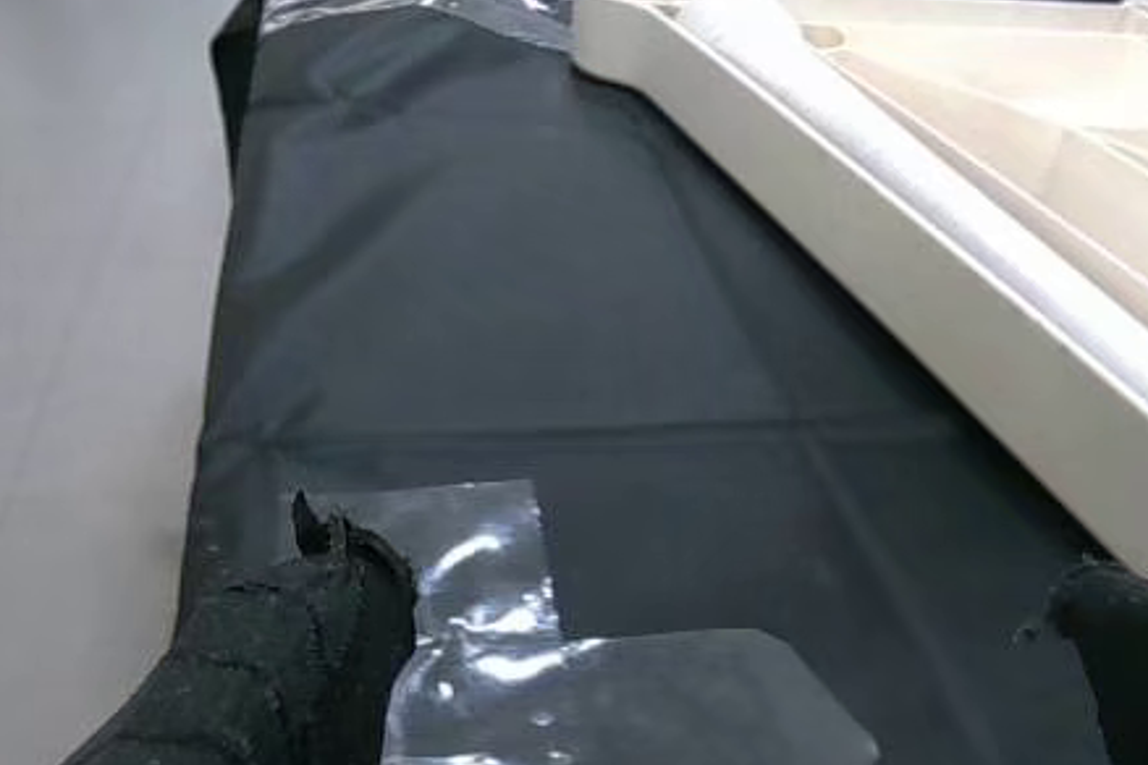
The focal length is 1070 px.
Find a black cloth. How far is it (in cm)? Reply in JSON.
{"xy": [491, 276], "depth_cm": 32.7}
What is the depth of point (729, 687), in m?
0.215
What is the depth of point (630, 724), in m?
0.205
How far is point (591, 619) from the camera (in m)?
0.224
